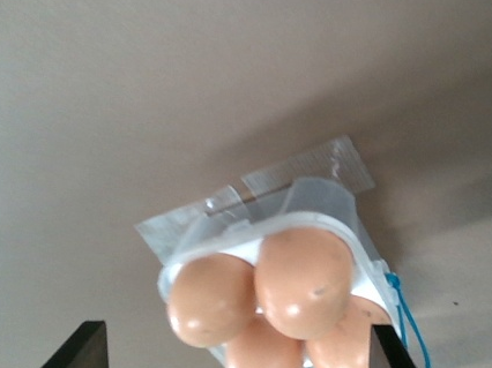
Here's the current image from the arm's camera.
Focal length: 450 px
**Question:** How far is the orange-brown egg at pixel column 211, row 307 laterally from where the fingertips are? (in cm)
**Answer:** 1.3 centimeters to the left

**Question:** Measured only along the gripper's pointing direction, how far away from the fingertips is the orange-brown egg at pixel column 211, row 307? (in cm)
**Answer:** 1.3 centimeters

